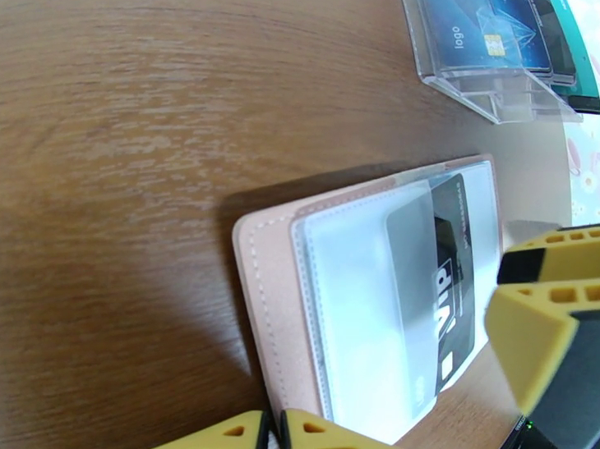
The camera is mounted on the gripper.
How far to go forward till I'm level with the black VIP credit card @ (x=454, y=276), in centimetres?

It's 5.1 centimetres.

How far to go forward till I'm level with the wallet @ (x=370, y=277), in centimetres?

It's 2.5 centimetres.

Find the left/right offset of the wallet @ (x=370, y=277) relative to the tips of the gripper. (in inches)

Maybe 1.0 inches right.

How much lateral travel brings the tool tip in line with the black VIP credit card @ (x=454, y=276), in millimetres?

Approximately 71 millimetres right.

